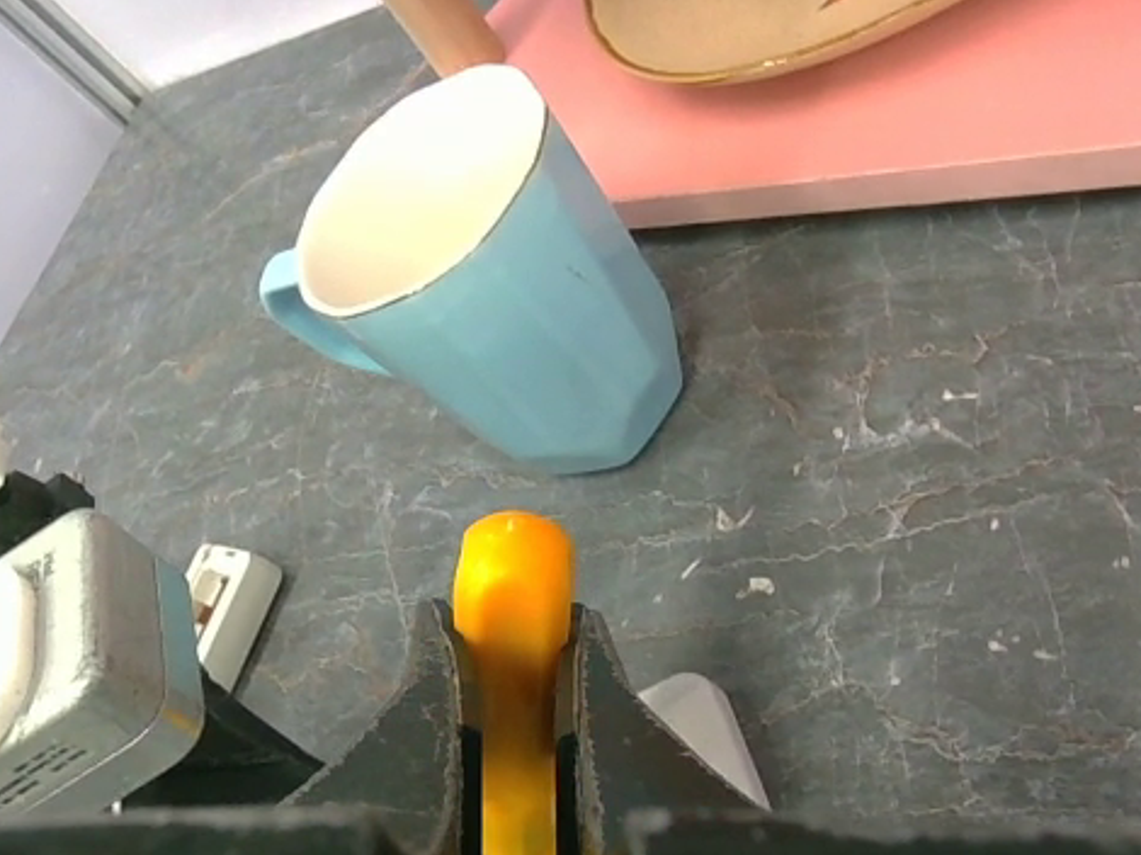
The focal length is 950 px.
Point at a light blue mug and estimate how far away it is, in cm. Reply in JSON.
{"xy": [462, 265], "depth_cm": 22.5}
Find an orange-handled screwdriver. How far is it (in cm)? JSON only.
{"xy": [518, 557], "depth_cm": 11.9}
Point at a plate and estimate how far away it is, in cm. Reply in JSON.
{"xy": [690, 6], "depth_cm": 34.3}
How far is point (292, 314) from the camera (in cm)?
30.3
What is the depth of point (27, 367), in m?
0.622
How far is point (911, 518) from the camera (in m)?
0.255
